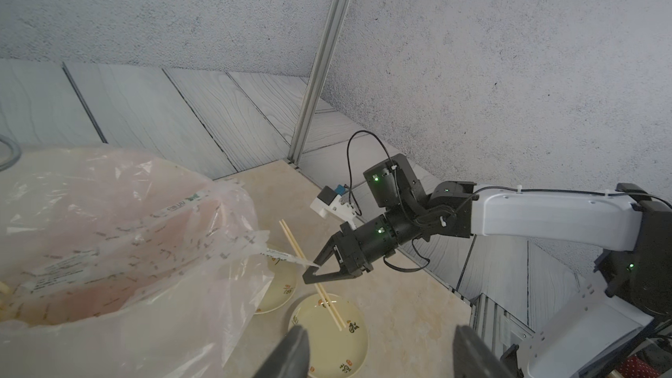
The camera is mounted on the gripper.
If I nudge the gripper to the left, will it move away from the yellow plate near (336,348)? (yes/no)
no

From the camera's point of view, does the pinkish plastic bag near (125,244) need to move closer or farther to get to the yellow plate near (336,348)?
farther

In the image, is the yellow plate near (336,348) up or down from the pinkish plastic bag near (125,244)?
down

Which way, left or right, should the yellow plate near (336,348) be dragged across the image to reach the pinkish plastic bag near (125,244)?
left

